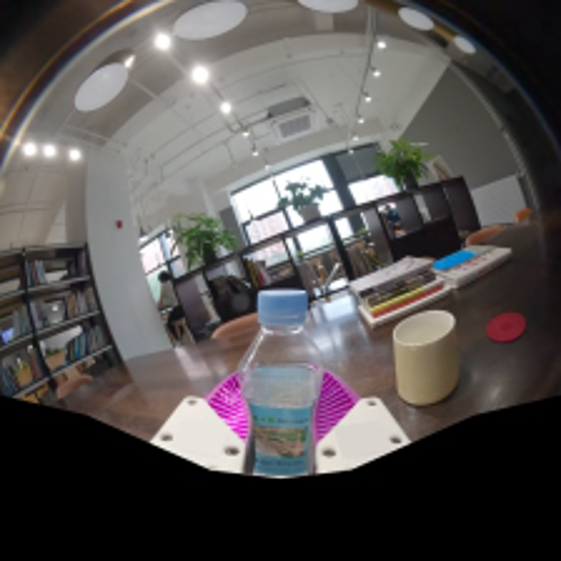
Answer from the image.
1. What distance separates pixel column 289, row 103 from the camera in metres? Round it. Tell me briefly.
Pixel column 289, row 103 sits 2.7 metres from the camera.
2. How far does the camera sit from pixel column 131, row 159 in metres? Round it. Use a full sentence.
As far as I can tell, pixel column 131, row 159 is 3.1 metres from the camera.
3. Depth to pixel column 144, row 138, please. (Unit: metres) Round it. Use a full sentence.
Measured from the camera, pixel column 144, row 138 is 2.7 metres away.
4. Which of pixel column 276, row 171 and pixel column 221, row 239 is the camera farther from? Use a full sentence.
As for pixel column 276, row 171 and pixel column 221, row 239, the farther away is pixel column 276, row 171.
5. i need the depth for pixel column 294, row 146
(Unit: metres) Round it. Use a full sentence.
The picture puts pixel column 294, row 146 at a depth of 5.3 metres.
